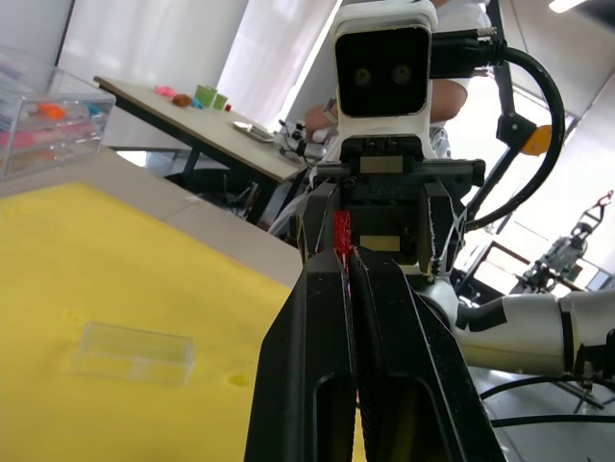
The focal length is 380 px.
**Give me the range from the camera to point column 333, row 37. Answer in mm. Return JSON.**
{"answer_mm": 163}

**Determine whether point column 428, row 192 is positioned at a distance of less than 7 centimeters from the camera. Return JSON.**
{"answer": false}

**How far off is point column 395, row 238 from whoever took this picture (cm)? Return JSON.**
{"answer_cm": 18}

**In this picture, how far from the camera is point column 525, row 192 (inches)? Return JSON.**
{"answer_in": 7}

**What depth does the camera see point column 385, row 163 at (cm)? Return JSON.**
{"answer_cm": 17}

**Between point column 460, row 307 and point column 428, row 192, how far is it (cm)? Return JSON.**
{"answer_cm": 22}

